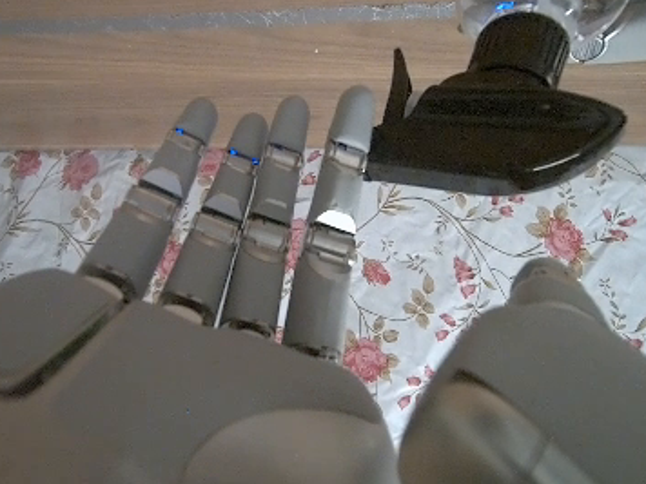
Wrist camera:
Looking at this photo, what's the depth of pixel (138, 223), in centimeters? About 10.8 cm.
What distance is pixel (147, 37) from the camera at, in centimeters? About 38.7 cm.
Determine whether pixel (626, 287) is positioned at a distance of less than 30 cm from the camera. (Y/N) N.
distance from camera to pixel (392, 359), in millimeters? About 587 mm.
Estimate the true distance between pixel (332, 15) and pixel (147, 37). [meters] About 0.185 m.
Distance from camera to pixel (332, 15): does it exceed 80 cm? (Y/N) N.
